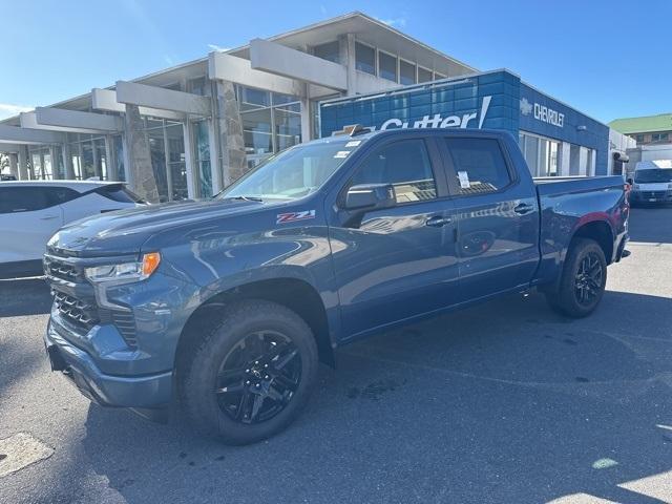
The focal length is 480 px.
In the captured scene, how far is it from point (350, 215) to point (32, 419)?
8.82 ft

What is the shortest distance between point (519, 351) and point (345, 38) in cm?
1400

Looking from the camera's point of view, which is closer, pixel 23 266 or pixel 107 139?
pixel 23 266

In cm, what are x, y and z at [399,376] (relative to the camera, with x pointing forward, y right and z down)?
(394, 52, 102)

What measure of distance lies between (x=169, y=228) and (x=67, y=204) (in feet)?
18.4

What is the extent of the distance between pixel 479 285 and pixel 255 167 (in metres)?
2.30

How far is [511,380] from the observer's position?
378cm

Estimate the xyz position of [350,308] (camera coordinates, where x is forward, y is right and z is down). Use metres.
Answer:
(3.30, 0.10, 0.39)

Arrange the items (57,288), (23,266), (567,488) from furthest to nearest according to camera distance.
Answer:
1. (23,266)
2. (57,288)
3. (567,488)

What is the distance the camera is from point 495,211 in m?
4.16

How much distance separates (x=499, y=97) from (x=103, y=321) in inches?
447

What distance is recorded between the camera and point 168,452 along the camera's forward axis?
116 inches

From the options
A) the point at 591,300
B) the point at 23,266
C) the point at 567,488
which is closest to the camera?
the point at 567,488

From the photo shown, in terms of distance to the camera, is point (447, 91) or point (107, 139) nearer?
point (447, 91)

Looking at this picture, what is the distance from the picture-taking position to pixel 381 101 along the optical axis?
14.1 meters

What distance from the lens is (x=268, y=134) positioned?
18.8 meters

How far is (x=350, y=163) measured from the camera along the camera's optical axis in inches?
134

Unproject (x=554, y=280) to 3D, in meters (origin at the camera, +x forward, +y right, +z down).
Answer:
(4.93, 2.25, 0.30)

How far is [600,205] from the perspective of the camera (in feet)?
17.2

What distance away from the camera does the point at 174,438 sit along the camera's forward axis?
311 centimetres

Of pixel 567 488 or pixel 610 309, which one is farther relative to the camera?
pixel 610 309

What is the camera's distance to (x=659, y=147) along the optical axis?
3338 cm

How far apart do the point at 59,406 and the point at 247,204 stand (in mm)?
2129
